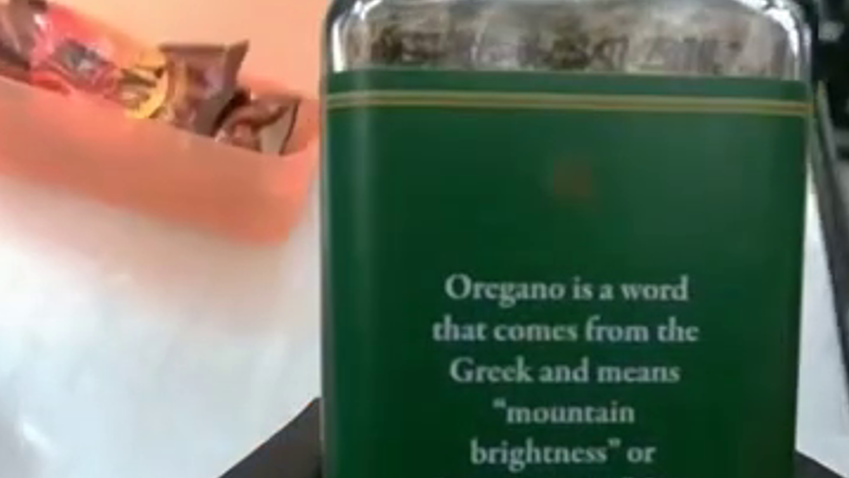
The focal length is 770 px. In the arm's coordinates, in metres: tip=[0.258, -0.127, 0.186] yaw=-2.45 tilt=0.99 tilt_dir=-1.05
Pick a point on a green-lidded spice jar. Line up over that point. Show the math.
Green-lidded spice jar: pixel (568, 46)
Where the gripper would land: (515, 439)
Error right in the picture: about -0.015 m (as if seen from straight overhead; perspective puts the point's pixel right of the landing spot)
Error up in the picture: about 0.005 m
Picture right, in the arm's axes = (cos(yaw), sin(yaw)) = (cos(-2.45), sin(-2.45)) = (-0.770, -0.638)
Picture up, in the arm's axes = (-sin(yaw), cos(yaw)) = (0.638, -0.770)
Move = error right * picture right + error up * picture up = -0.015 * (-0.770, -0.638) + 0.005 * (0.638, -0.770) = (0.015, 0.006) m
New position = tip + move = (0.258, -0.127) + (0.015, 0.006) = (0.273, -0.121) m
Length of the move = sqrt(0.015^2 + 0.006^2) = 0.016 m
Lined up before the move (within 0.02 m)? 0.016 < 0.02, so yes
